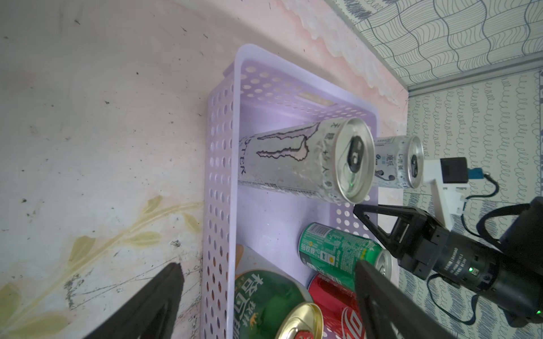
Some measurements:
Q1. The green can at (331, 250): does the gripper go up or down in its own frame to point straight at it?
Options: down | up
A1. down

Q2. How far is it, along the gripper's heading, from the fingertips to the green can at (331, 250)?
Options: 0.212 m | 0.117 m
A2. 0.117 m

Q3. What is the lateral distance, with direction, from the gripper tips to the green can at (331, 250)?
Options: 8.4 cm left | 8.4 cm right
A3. 8.4 cm right

